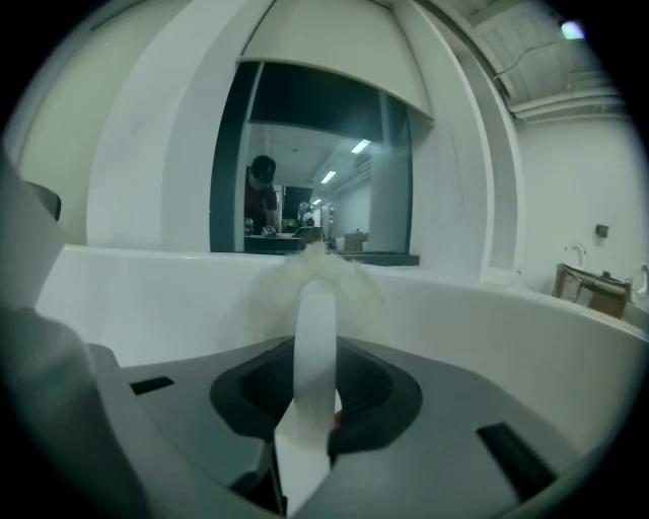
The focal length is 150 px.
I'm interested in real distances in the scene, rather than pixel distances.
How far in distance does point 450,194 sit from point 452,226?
0.13 meters

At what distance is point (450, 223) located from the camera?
49.4cm

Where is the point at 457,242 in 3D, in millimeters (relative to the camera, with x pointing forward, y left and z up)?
(472, -518, 71)

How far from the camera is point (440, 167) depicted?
0.49 meters

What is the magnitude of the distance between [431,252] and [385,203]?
16.21 inches

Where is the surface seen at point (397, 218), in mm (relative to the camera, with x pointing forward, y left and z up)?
(773, -407, 235)

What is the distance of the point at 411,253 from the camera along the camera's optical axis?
2.291 ft

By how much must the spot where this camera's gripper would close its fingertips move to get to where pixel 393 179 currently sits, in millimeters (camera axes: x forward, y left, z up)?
(657, -412, 517)

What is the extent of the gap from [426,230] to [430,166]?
29.6 centimetres

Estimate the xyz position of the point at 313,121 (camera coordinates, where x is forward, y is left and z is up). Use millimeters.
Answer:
(608, 45, 706)

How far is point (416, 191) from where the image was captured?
637 mm

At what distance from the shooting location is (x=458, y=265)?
0.47 meters

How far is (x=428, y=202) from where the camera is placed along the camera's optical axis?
1.913 ft

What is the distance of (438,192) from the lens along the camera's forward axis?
0.53m

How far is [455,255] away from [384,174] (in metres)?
0.62

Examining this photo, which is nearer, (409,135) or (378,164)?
(409,135)

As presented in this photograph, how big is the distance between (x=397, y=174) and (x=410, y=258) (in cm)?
48.4

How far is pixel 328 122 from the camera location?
62.7cm

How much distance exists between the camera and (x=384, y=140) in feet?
2.43

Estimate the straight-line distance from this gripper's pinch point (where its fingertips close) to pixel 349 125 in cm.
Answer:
98.5

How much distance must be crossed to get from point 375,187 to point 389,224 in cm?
29.1
